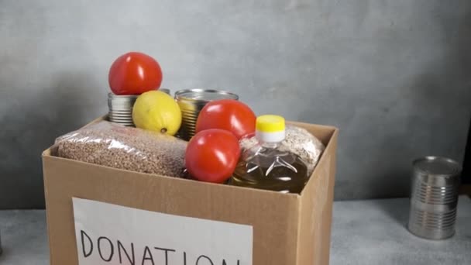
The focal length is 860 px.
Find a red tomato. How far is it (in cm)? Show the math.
Position in the image: (227, 117)
Endpoints: (198, 115), (255, 119)
Apparent span = sqrt((255 - 198)^2 + (119 - 115)^2) = 57 px
Actual span ≈ 7.2 cm
Depth = focal length * actual span / apparent span = 860 * 7.2 / 57 = 108.6 cm
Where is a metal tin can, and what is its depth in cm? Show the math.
Position in the image: (434, 197)
Endpoints: (431, 239), (438, 156)
Apparent span = sqrt((438 - 431)^2 + (239 - 156)^2) = 83 px
Actual span ≈ 12.9 cm
Depth = focal length * actual span / apparent span = 860 * 12.9 / 83 = 133.7 cm
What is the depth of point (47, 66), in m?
1.374
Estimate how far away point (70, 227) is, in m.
1.058
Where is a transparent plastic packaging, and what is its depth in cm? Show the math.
Position in the image: (124, 149)
Endpoints: (56, 139), (183, 156)
Apparent span = sqrt((183 - 56)^2 + (156 - 139)^2) = 128 px
Actual span ≈ 15.7 cm
Depth = focal length * actual span / apparent span = 860 * 15.7 / 128 = 105.5 cm
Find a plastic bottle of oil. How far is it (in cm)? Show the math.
Position in the image: (270, 160)
Endpoints: (259, 116), (278, 191)
Apparent span = sqrt((278 - 259)^2 + (191 - 116)^2) = 77 px
Actual span ≈ 9.0 cm
Depth = focal length * actual span / apparent span = 860 * 9.0 / 77 = 100.5 cm
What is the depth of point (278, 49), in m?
1.402
